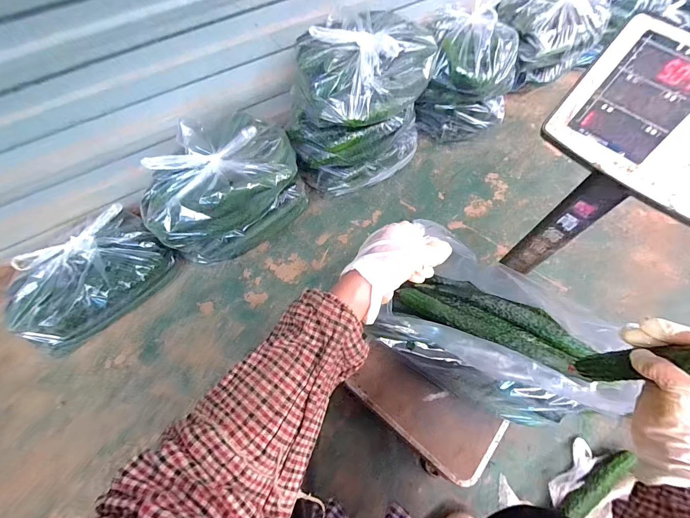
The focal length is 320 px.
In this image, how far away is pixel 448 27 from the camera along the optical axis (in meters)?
0.929

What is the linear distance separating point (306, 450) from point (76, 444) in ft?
2.641

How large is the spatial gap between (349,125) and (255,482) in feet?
2.329

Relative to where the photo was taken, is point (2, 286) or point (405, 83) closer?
point (405, 83)

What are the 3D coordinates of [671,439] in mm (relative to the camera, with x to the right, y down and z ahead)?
(288, 159, 282)

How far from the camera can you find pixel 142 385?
77.6 centimetres

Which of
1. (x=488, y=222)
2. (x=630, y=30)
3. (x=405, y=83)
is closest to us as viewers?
(x=630, y=30)

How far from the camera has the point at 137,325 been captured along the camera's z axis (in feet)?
2.808

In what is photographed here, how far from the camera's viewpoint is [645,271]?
90.1 centimetres

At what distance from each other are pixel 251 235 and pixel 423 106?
0.693m

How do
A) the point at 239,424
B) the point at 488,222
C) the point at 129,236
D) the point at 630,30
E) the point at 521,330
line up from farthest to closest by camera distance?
1. the point at 488,222
2. the point at 129,236
3. the point at 521,330
4. the point at 630,30
5. the point at 239,424

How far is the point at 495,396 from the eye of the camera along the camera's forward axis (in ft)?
1.884

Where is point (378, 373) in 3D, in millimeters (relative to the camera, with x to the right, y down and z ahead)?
(68, 235, 654)

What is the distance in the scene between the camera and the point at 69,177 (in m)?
1.024

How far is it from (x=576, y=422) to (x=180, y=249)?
1000mm

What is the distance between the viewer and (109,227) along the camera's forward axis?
0.907m

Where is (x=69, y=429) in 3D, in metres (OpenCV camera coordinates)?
(-0.642, 0.397, 0.746)

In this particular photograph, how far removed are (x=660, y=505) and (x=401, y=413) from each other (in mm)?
397

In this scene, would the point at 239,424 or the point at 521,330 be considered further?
the point at 521,330

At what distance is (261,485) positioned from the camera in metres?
0.237

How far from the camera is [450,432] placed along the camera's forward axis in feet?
1.997

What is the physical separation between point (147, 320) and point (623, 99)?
1.059 meters

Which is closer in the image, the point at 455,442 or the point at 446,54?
the point at 455,442
